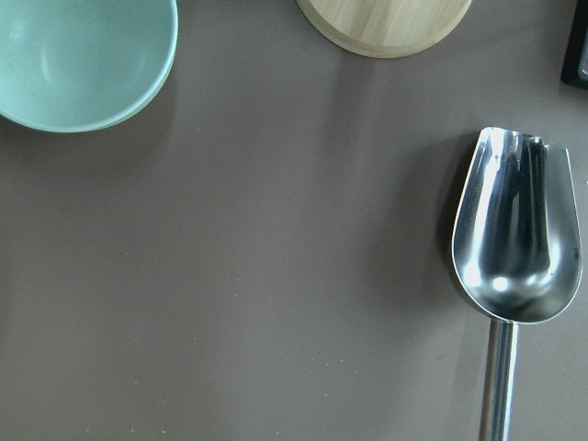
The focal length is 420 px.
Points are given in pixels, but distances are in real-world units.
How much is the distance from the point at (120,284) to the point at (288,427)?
Approx. 0.167 m.
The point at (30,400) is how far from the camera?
Approx. 0.309 m.
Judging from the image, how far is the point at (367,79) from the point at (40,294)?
Approx. 0.291 m.
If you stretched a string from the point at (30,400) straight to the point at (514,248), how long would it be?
Approx. 0.371 m.
